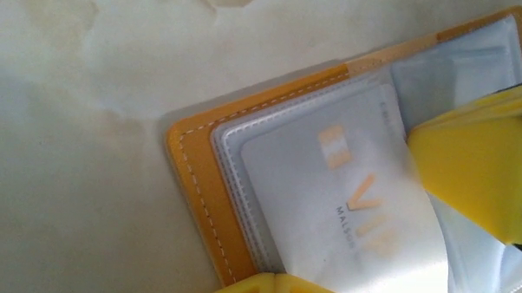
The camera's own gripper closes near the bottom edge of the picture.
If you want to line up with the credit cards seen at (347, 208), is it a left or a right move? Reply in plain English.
Relative to my fingers, the credit cards seen at (347, 208) is on my right.

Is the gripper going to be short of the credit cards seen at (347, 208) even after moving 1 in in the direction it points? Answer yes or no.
No.

